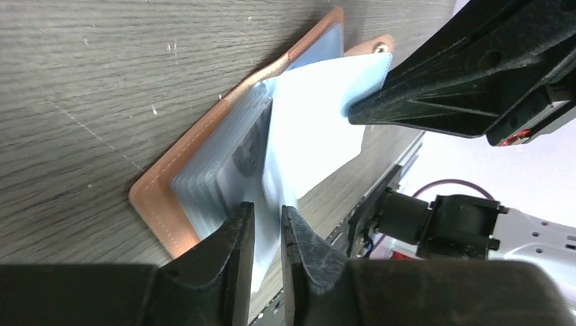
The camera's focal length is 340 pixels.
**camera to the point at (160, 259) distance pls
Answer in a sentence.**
The range from the camera to the point at (160, 259) is 141mm.

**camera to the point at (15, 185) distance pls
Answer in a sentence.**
The range from the camera to the point at (15, 185) is 85mm.

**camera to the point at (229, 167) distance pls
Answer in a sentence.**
The range from the camera to the point at (229, 167) is 135mm.

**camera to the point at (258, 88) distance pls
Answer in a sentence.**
The range from the camera to the point at (258, 88) is 160mm.

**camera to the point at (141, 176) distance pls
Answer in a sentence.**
The range from the camera to the point at (141, 176) is 120mm.

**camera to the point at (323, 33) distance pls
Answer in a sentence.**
The range from the camera to the point at (323, 33) is 196mm.

